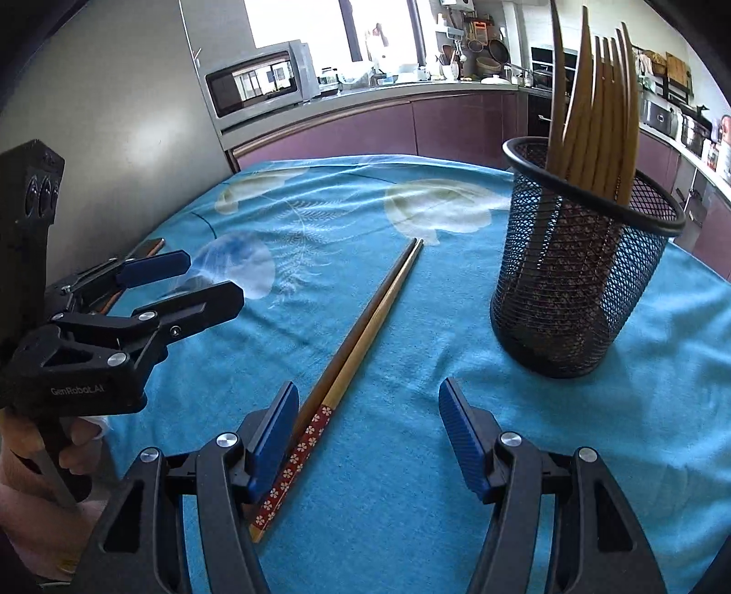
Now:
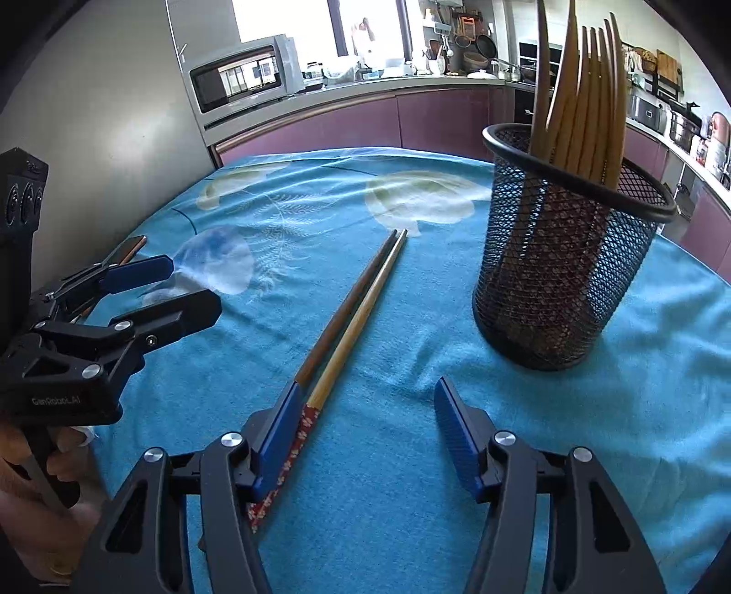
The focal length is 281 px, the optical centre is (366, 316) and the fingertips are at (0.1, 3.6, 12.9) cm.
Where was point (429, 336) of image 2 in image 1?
[448, 343]
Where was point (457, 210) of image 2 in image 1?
[474, 219]
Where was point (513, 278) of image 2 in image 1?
[530, 289]
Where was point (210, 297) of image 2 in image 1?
[233, 289]
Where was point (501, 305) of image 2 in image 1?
[519, 315]
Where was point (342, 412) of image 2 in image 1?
[362, 415]
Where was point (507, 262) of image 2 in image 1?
[524, 273]
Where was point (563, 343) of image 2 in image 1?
[577, 352]
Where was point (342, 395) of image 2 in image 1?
[361, 398]
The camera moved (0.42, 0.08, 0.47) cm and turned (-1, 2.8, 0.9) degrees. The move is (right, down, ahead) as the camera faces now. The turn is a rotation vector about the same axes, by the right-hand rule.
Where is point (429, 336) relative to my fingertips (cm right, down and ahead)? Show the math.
In image 1: (448, 343)
Lens distortion: small
With the camera's turn undone = (448, 343) rotated by (1, -2.8, -0.9) degrees = (434, 337)
Disparity in x = 434 − 429 = 5 px, too small to triangulate
Depth ≈ 14.7 cm
Right of the camera = (x − centre x) × depth / focal length = (429 − 366) × 14.7 / 281 = 3.3 cm
Down from the camera = (y − centre y) × depth / focal length = (336 − 316) × 14.7 / 281 = 1.0 cm
Offset = (right, down, depth) − fingertips = (3.3, 1.0, 14.7) − (0.1, 3.6, 12.9) = (3.2, -2.6, 1.8) cm
Between the fingers? no
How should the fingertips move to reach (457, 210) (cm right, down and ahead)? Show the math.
In image 1: (474, 219)
Lens distortion: small
With the camera's turn undone = (474, 219) rotated by (1, -2.8, -0.9) degrees = (458, 214)
Disparity in y = 214 − 210 = 4 px, too small to triangulate
Depth ≈ 22.2 cm
Right of the camera ≈ 7.8 cm
Down from the camera ≈ -9.2 cm
Offset = (right, down, depth) − fingertips = (7.8, -9.2, 22.2) − (0.1, 3.6, 12.9) = (7.7, -12.8, 9.3) cm
Between the fingers? no
